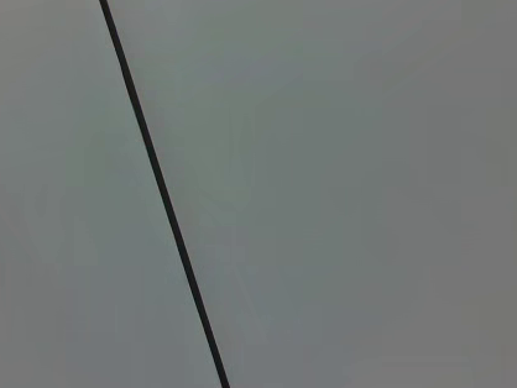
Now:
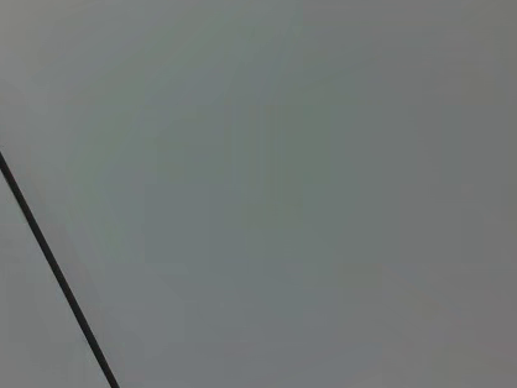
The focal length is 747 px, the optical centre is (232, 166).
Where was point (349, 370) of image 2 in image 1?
[448, 357]
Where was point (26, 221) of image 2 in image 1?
[145, 148]
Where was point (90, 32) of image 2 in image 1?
out of view
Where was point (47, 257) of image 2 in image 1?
[160, 187]
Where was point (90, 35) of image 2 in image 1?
out of view
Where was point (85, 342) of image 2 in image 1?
[185, 277]
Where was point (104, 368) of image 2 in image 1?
[199, 306]
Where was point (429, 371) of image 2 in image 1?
out of view
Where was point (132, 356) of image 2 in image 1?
[228, 300]
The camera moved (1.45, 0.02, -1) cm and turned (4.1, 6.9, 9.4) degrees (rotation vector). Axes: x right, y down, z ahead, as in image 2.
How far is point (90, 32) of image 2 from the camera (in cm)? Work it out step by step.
Same point in image 1: out of view, so can't triangulate
Depth: about 34.4 cm
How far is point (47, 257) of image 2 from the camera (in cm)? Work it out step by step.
Same point in image 1: (160, 187)
Lens distortion: small
With the camera's turn undone = (160, 187) rotated by (-4.1, -6.9, -9.4) degrees = (76, 261)
Disparity in x = 76 - 47 = 29 px
Pixels from centre = 76 - 232 = -156 px
Depth = (focal length * move right - pixels from centre * move ahead) / disparity = (747 * 1.45 - (-156) * (-1)) / 29 = (1083.15 - 156) / 29 = 927.15 / 29 = 32.0 cm
